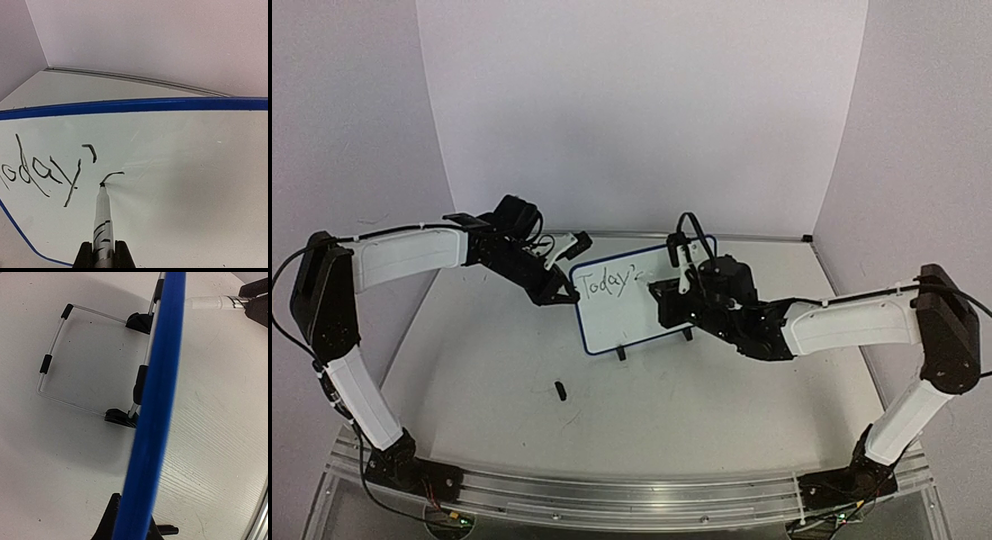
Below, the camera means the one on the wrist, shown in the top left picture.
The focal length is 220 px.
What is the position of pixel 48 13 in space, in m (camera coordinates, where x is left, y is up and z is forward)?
(0.257, 0.386, 0.576)

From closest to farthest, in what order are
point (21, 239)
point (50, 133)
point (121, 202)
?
1. point (50, 133)
2. point (121, 202)
3. point (21, 239)

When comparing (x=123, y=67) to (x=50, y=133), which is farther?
(x=123, y=67)

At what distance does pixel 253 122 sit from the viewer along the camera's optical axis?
11.1cm

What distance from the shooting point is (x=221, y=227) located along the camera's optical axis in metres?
0.158

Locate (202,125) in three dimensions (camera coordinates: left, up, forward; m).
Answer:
(-0.037, 0.005, 0.115)

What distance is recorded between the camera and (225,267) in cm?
19.1

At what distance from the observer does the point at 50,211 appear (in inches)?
6.83

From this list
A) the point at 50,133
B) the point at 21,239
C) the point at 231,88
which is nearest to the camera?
the point at 50,133

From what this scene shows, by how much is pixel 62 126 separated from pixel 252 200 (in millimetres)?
143

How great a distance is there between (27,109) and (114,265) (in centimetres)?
10.4

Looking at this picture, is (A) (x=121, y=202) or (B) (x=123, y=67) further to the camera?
(B) (x=123, y=67)

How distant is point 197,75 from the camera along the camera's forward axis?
0.513 m

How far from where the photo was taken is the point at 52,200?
0.539 feet

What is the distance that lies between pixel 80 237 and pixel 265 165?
16.9 cm

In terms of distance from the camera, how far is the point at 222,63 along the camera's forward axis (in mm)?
458

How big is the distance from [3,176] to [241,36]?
48.1cm

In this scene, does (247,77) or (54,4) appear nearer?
(247,77)

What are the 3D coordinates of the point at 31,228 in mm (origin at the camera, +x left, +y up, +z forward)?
(106, -101, 196)

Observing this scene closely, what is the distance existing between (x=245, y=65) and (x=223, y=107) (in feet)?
1.336

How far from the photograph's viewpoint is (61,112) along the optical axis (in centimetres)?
12.1

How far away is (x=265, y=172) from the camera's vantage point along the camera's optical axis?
127 millimetres

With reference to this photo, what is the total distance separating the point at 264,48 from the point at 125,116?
1.399 ft
